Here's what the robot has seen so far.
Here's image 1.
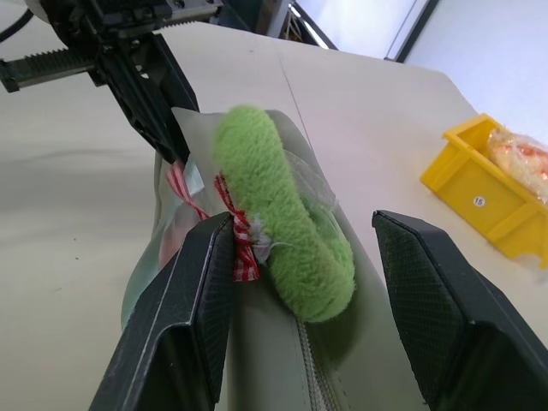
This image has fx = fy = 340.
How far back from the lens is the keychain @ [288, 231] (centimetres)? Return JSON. {"result_cm": 9}
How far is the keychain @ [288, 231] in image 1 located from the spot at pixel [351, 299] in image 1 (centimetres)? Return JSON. {"result_cm": 3}
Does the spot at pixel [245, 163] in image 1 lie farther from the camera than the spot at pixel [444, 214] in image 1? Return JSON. {"result": false}
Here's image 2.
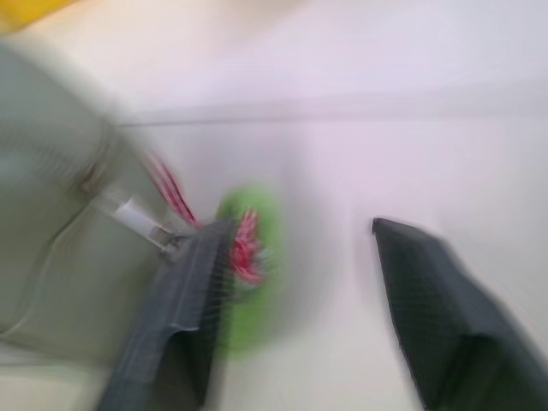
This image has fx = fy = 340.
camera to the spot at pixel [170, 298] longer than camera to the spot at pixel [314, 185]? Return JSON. {"result": false}
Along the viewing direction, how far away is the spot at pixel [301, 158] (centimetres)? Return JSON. {"result_cm": 18}
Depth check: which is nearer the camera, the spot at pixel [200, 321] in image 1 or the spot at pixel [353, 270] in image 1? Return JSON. {"result": "spot at pixel [200, 321] in image 1"}
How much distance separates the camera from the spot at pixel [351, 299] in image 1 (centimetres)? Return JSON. {"result_cm": 10}
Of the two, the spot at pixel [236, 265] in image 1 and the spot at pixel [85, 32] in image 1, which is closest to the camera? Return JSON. {"result": "spot at pixel [236, 265] in image 1"}
